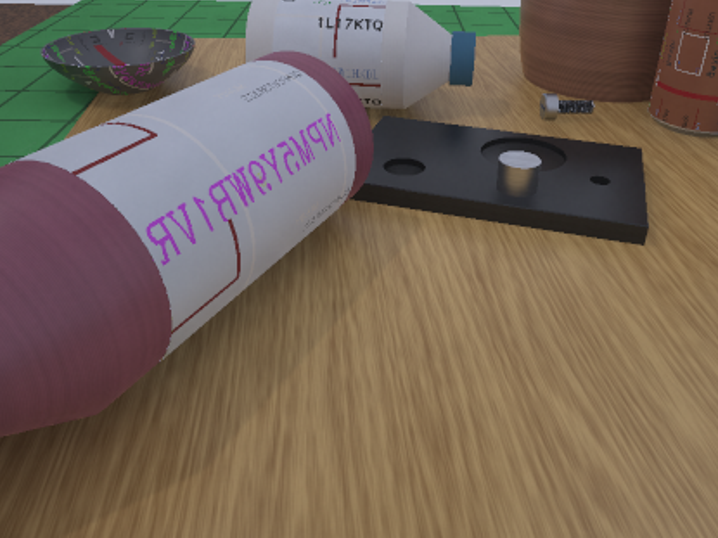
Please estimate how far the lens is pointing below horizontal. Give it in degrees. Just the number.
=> 34
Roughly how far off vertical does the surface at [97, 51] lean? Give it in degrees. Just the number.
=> 45
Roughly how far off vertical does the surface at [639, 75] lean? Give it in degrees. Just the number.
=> 10
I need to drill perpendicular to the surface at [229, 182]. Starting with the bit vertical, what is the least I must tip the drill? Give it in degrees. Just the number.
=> 55
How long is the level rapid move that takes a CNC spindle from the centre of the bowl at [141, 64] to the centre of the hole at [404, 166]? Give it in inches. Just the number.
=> 8.4
